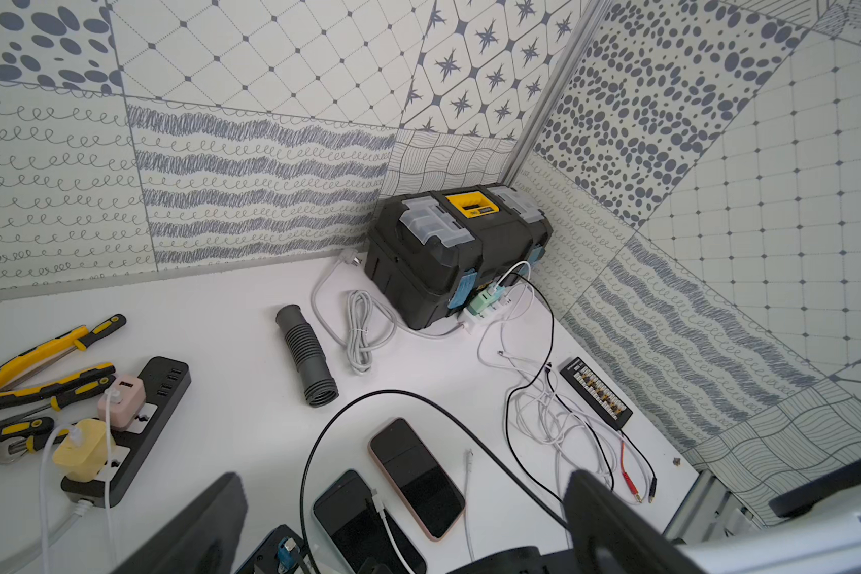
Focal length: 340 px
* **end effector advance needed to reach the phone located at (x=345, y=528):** 18.7 cm
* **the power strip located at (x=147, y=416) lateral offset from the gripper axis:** 30.6 cm to the left
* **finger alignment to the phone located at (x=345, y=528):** 7.2 cm to the left; 33.1 cm down
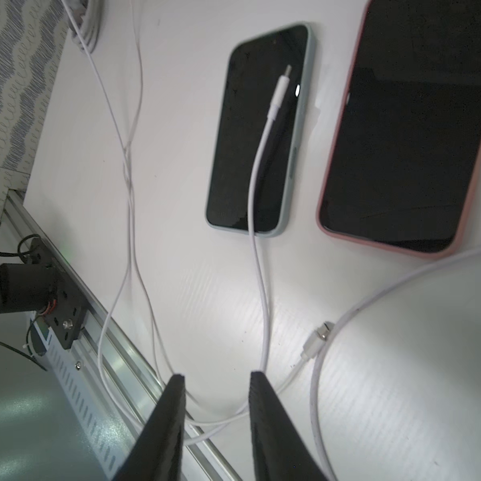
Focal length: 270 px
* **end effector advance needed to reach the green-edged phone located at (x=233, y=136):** 17.5 cm
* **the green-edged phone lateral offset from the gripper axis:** 1.3 cm to the right
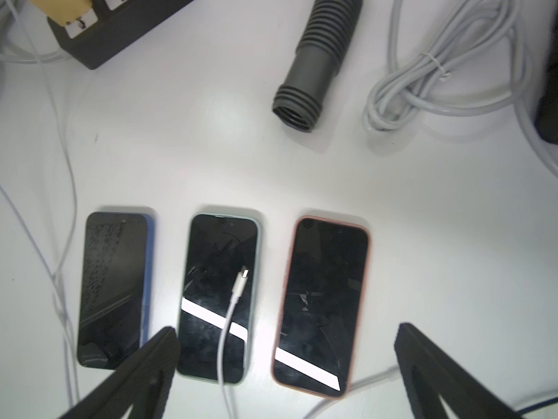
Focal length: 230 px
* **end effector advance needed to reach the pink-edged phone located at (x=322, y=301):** 9.8 cm
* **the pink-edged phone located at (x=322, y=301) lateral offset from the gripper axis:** 3.4 cm to the right
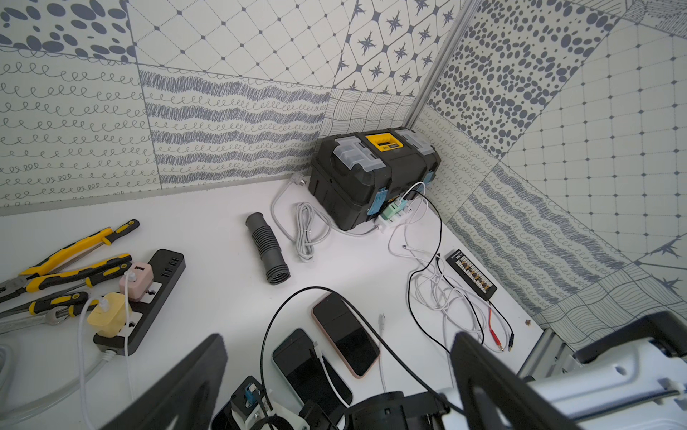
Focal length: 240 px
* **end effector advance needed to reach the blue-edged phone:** 19.2 cm
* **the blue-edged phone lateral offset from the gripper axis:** 7.0 cm to the left
